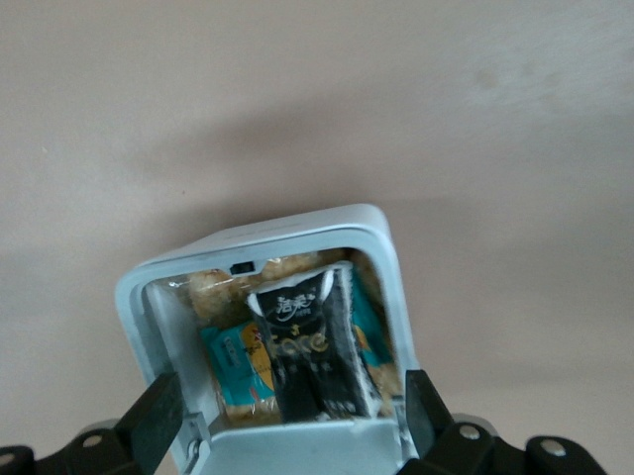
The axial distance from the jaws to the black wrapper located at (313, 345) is 33 mm.
